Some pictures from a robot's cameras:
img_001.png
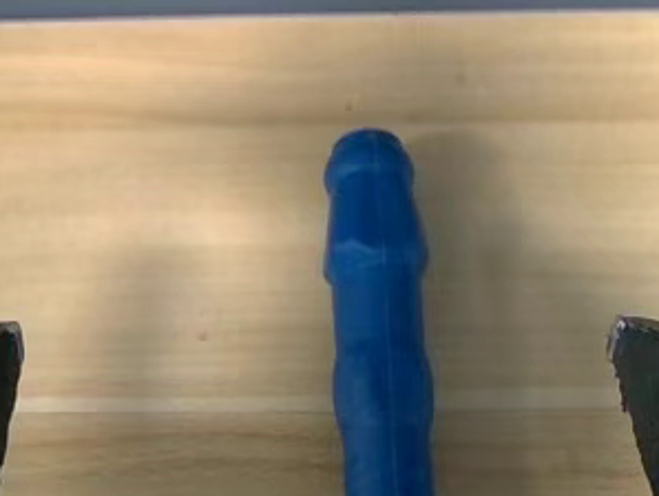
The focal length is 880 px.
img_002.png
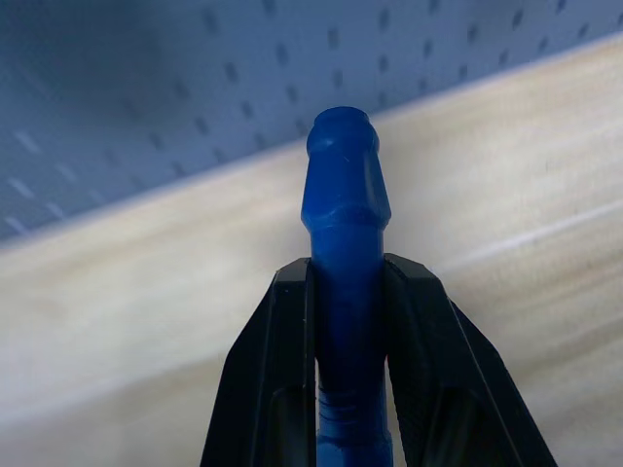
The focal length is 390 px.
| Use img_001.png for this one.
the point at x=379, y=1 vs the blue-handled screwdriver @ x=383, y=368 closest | the blue-handled screwdriver @ x=383, y=368 |
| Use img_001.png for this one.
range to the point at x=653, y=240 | 193 mm |
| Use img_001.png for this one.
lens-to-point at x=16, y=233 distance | 186 mm |
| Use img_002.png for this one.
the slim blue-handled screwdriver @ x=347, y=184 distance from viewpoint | 93 mm |
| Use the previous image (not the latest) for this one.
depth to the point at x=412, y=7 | 214 mm |
